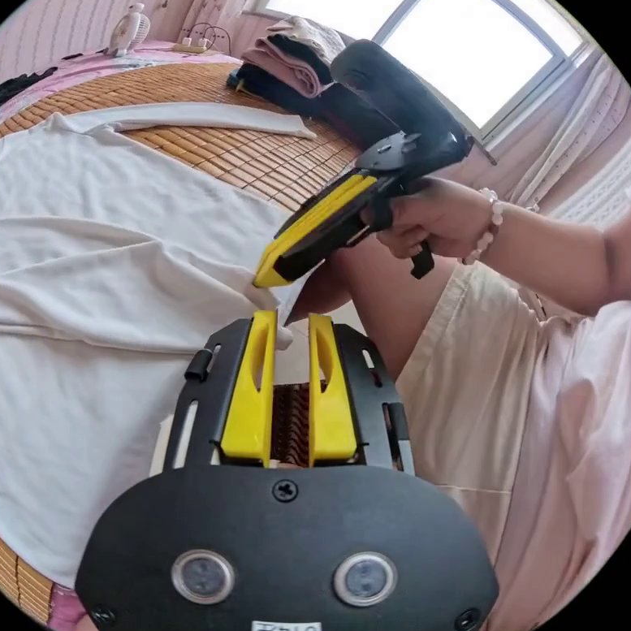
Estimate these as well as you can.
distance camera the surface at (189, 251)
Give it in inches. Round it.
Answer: 7
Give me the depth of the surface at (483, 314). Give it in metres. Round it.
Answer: 0.19
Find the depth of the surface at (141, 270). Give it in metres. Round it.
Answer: 0.16
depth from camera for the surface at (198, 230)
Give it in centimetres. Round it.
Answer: 20
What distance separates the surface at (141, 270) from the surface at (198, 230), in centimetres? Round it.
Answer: 7
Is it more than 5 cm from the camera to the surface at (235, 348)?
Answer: Yes
